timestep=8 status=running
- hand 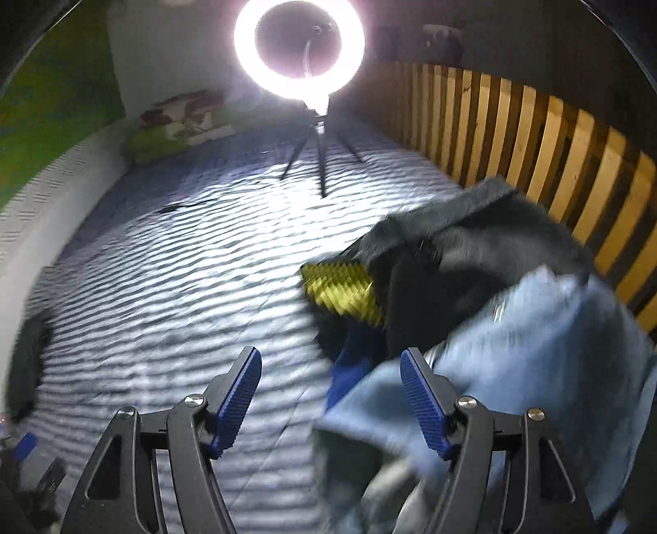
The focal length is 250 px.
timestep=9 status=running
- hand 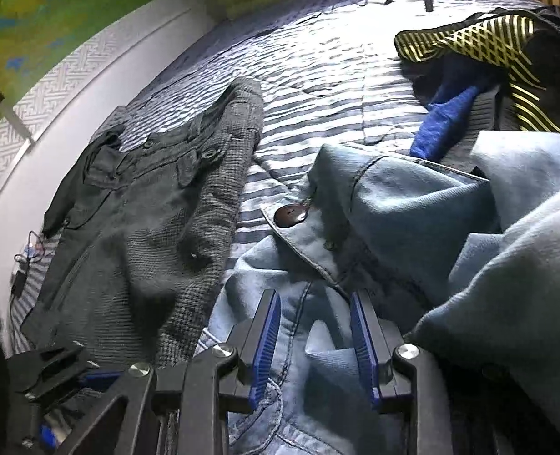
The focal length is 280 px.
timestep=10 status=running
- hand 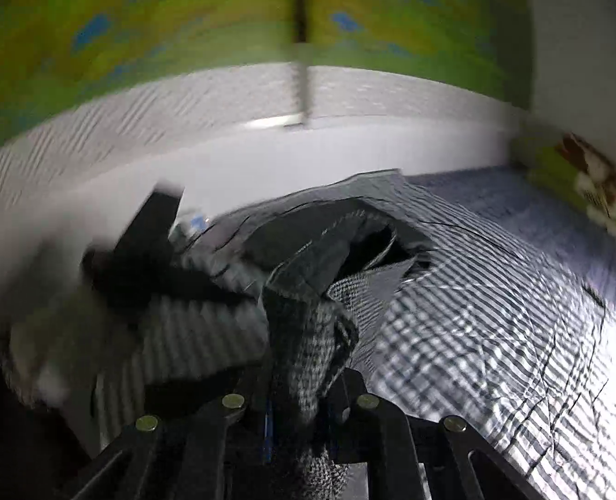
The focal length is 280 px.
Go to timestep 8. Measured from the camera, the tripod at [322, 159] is 46.8 centimeters away.
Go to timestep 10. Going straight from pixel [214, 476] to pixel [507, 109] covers 161.3 centimeters.
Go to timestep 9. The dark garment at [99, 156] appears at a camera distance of 48.7 centimeters.
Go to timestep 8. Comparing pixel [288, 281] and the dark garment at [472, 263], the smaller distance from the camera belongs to the dark garment at [472, 263].
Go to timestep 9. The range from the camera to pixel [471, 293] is 5.9 centimeters.
